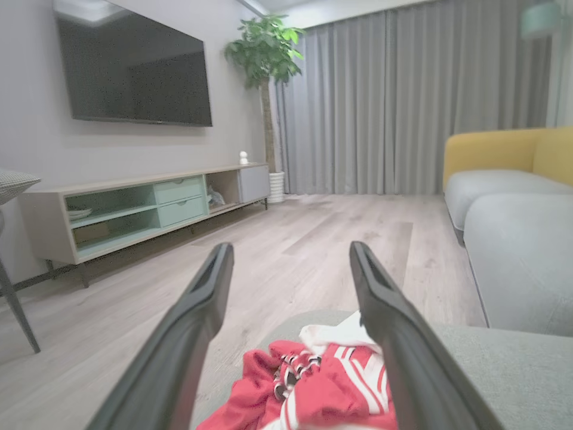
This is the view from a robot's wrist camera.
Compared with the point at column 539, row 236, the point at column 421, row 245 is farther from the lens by 1.02 m.
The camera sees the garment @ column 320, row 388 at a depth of 0.22 m.
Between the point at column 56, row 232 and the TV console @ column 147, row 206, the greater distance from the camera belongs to the TV console @ column 147, row 206.
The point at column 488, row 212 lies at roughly 1.15 m from the camera.
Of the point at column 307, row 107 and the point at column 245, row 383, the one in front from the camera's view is the point at column 245, row 383.
